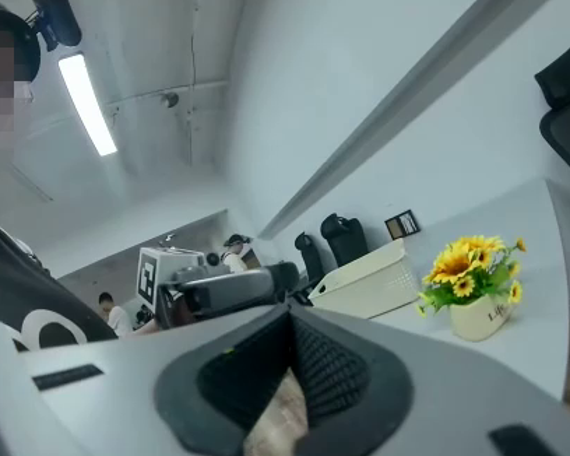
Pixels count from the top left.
**Question:** does the surface at <218, 196> exceed 150cm in distance from the camera
True or false?
**Answer:** True.

**Question:** what is distance of the surface at <228, 127> to the camera
Reply in plain English.
**Answer:** Looks like 240cm.

**Question:** What is the depth value of the flowers at <472, 259>? Reply in plain English.
**Answer:** It's 28cm away.

**Question:** Find the distance between the surface at <113, 214> and the camera. Reply in plain English.
**Answer:** Close to 256cm.

**Question:** nearer the camera? the surface at <405, 108> or the surface at <324, 213>
Reply in plain English.
**Answer:** The surface at <405, 108> sits closer.

